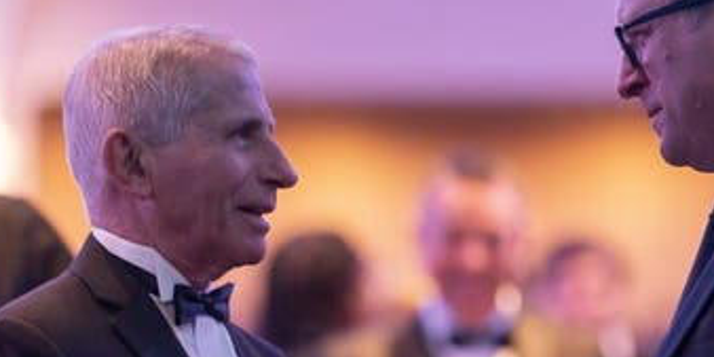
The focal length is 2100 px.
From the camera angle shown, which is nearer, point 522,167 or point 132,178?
point 132,178

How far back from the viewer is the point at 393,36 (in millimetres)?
12520

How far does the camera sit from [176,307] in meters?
2.86

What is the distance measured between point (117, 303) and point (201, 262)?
0.45ft

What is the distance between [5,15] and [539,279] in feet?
10.6

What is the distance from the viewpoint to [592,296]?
8522 mm

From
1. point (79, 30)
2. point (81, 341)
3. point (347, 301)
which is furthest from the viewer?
point (79, 30)

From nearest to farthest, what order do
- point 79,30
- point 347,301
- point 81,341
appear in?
point 81,341 → point 347,301 → point 79,30

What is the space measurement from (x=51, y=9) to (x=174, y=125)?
9549mm

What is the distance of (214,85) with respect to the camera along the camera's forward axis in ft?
9.38

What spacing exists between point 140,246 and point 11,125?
8743 millimetres

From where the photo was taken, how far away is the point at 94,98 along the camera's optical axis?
9.45 ft

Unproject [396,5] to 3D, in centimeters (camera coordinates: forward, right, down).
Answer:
(1240, 23, -102)

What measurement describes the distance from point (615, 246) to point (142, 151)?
10.8 meters

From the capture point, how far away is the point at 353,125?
13633 millimetres

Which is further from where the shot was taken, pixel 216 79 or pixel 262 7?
pixel 262 7

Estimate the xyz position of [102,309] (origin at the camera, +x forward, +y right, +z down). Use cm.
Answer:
(281, -34, 18)

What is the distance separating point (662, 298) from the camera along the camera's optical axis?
44.8 feet

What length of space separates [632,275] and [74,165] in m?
10.9

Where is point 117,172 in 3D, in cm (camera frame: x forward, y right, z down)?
(286, -33, -1)

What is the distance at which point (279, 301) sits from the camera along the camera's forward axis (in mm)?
5912

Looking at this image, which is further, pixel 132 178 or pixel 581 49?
pixel 581 49

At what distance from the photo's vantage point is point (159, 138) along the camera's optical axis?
2.84m
